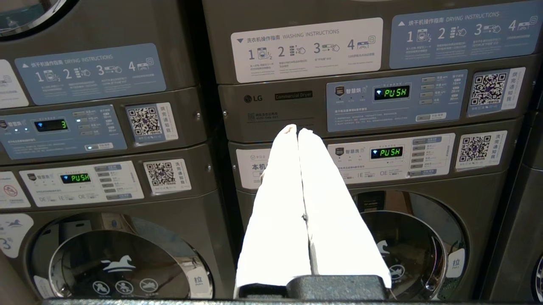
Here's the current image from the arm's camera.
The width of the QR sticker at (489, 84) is 2.6 in.
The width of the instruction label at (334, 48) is 3.7 in.
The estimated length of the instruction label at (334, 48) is 11.3 in.
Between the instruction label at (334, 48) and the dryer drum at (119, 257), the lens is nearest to the instruction label.
